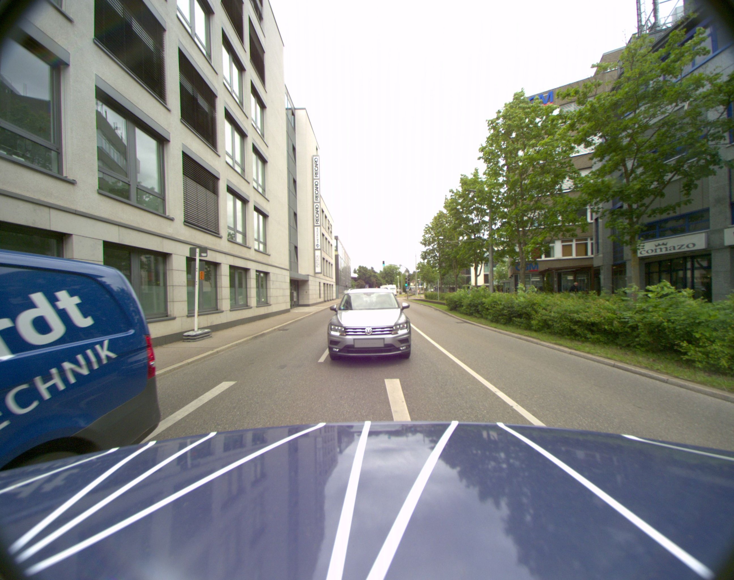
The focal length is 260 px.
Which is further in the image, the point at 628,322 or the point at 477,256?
the point at 477,256

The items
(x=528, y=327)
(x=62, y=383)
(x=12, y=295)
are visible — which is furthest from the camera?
(x=528, y=327)

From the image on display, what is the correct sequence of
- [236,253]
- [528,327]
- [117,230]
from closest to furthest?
1. [117,230]
2. [528,327]
3. [236,253]

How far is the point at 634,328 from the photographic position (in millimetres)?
5423

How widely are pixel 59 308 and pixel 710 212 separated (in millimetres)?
20243

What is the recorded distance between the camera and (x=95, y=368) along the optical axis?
1.83 meters

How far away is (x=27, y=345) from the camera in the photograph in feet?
4.98

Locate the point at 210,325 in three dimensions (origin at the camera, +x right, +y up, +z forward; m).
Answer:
(-6.05, -1.25, 9.90)

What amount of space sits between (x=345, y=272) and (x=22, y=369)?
66156 mm

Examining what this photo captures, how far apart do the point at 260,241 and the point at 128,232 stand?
9699mm

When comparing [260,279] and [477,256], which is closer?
[260,279]

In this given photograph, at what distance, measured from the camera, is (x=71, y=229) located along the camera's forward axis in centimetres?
532

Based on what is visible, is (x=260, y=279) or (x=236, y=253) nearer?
(x=236, y=253)

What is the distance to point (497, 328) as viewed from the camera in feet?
34.5

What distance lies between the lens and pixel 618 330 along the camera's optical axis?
18.5ft

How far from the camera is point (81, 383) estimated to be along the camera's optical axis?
5.63ft

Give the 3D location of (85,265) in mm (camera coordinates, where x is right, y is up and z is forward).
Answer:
(-6133, 592, 5582)

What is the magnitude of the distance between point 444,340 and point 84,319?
828cm

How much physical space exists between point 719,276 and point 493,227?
13.1 metres

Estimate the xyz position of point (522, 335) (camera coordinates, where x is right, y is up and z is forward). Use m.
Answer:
(5.30, -1.45, 8.89)

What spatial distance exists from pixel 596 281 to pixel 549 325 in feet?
77.9

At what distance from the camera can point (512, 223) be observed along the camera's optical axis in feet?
68.9

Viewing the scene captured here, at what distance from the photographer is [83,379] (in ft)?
5.71
